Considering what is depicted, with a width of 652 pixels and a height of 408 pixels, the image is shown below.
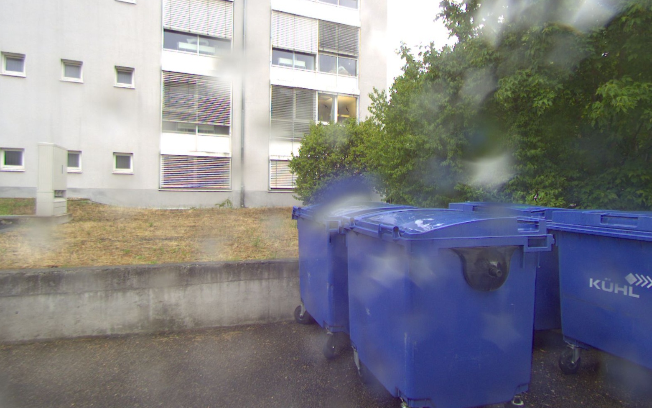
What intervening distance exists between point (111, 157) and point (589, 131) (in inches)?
578

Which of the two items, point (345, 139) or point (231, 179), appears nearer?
point (345, 139)

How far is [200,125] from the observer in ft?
53.7

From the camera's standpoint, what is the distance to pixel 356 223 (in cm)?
298

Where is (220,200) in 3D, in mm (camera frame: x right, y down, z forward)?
(-4020, -140, 15602)

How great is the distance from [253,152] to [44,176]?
9119 millimetres

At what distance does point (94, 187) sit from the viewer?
1459 cm

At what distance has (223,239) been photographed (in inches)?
248

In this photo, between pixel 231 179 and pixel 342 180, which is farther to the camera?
pixel 231 179

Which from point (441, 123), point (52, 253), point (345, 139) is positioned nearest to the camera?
point (52, 253)

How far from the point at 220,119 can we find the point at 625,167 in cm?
1377

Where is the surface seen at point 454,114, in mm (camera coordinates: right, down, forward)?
(2610, -1754, 8354)

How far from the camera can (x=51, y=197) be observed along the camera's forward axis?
8.96m

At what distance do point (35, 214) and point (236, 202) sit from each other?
8.67 m

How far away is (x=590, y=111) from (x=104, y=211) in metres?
10.8

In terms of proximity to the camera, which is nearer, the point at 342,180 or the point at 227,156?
the point at 342,180

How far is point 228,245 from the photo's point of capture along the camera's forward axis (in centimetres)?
580

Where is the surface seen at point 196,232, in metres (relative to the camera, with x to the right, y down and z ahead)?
(-2.33, 0.49, 7.33)

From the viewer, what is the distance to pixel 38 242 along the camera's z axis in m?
5.74

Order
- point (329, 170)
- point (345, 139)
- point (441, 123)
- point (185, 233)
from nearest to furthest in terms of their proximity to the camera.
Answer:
point (185, 233), point (441, 123), point (345, 139), point (329, 170)

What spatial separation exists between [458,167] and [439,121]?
3.42 ft

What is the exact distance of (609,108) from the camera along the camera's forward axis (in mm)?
5623

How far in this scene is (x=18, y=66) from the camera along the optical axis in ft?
44.4
